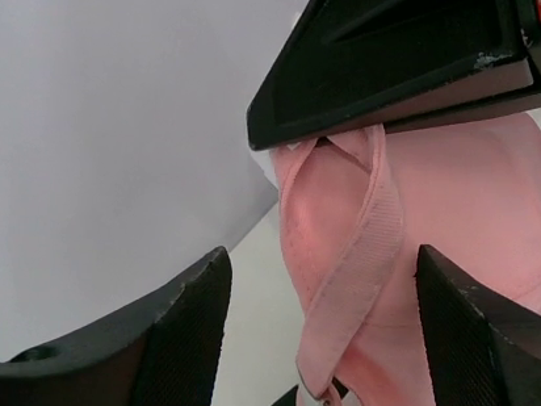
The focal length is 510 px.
Tell me if point (483,46) is nearer to the camera than 0.04m.
Answer:
nope
Tell me if point (466,180) is nearer to the camera than 0.07m.
Answer:
nope
Tell me if point (63,250) is nearer to the camera than 0.4m.
Answer:
nope
Tell me if point (472,359) is nearer to the camera than 0.04m.
Answer:
nope
